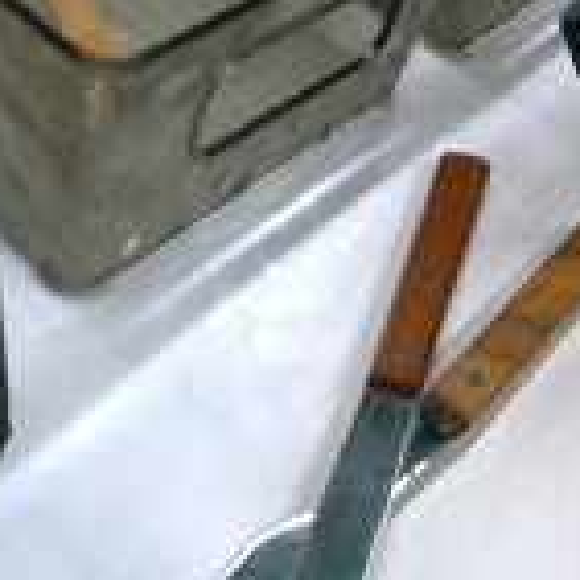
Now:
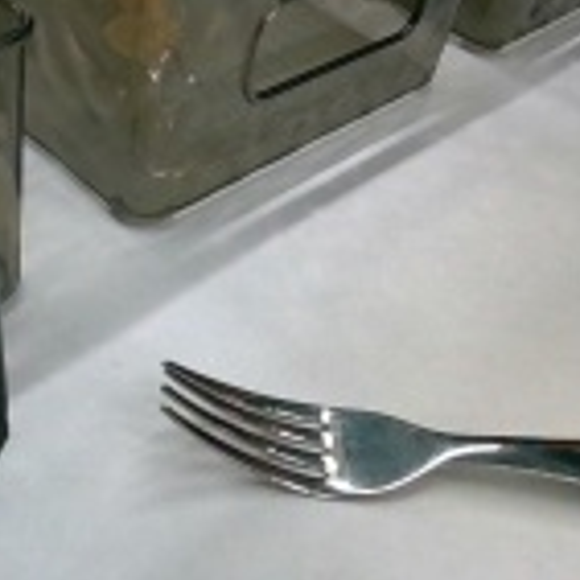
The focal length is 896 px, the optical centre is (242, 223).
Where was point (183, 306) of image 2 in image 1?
[122, 399]
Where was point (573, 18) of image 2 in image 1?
[543, 5]
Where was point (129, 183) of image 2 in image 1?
[60, 250]
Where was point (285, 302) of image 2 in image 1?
[235, 387]
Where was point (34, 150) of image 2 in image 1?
out of view
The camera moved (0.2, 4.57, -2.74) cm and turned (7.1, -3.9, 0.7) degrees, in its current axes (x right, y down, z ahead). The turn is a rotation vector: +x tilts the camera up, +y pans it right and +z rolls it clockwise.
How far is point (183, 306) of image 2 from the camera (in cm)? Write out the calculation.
Match in image 1: (122, 399)
Lens distortion: small
With the camera's turn undone = (122, 399) rotated by (-7.1, 3.9, -0.7) degrees = (184, 517)
Parallax in y = 517 − 306 = 211 px
Pixels from centre = 517 − 223 = 294 px
Depth = (focal length × move down − pixels from centre × move ahead) / parallax = (896 × 4.57 − 294 × (-2.74)) / 211 = (4094.72 − (-805.56)) / 211 = 4900.28 / 211 = 23.2 cm
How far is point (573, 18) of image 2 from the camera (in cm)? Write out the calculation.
Match in image 1: (543, 5)
Lens distortion: small
With the camera's turn undone = (543, 5) rotated by (-7.1, 3.9, -0.7) degrees = (603, 112)
Parallax in y = 112 − 18 = 94 px
Pixels from centre = 112 − 223 = -111 px
Depth = (focal length × move down − pixels from centre × move ahead) / parallax = (896 × 4.57 − (-111) × (-2.74)) / 94 = (4094.72 − 304.14) / 94 = 3790.58 / 94 = 40.3 cm
